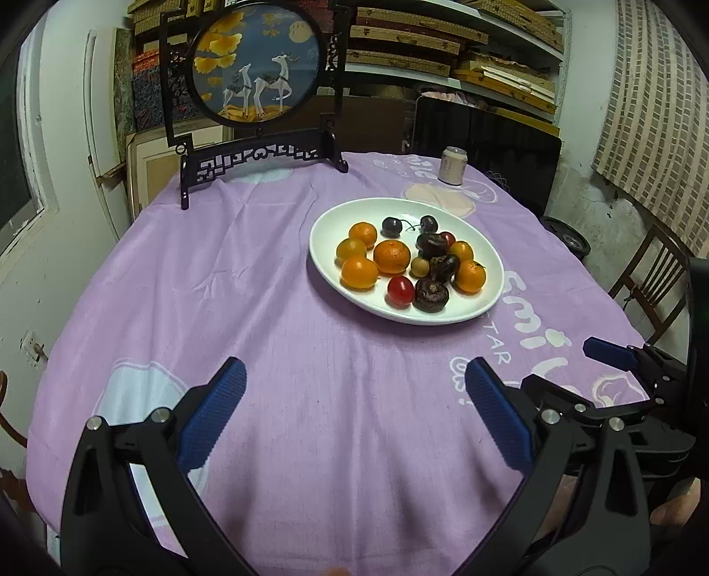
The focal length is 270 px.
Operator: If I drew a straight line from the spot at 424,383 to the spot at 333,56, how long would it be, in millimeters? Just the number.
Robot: 650
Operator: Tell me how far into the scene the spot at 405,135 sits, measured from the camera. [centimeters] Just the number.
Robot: 121.4
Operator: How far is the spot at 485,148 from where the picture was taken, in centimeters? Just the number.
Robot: 117.7
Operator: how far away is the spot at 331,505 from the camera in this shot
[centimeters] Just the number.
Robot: 14.4
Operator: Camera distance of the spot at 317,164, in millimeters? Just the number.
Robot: 645
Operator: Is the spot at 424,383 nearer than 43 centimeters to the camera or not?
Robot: Yes.
